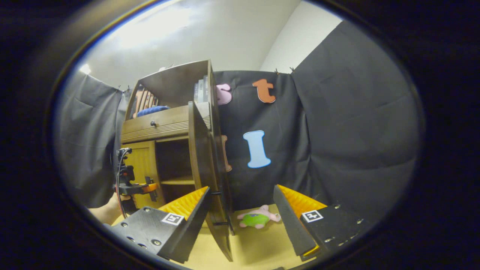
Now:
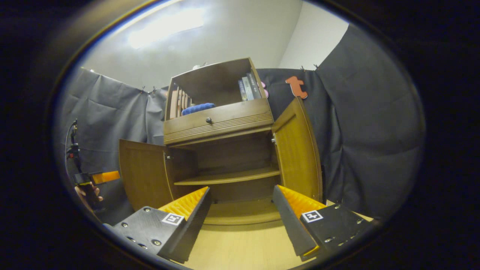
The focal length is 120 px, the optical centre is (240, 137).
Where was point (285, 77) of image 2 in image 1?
[253, 80]
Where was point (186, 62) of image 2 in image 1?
[167, 61]
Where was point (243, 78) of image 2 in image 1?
[200, 81]
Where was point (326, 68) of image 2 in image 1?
[302, 70]
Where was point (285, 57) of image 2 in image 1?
[267, 60]
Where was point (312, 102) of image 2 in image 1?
[280, 107]
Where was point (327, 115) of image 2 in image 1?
[295, 121]
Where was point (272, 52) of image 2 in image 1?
[253, 54]
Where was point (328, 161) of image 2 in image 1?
[291, 171]
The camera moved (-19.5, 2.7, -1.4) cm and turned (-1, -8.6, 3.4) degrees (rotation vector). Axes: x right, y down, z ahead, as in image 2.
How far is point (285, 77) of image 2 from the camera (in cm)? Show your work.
Same point in image 1: (253, 80)
Lens distortion: too large to triangulate
Depth ≈ 97.2 cm
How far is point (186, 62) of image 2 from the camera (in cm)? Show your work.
Same point in image 1: (167, 61)
Lens distortion: too large to triangulate
Depth ≈ 159.1 cm
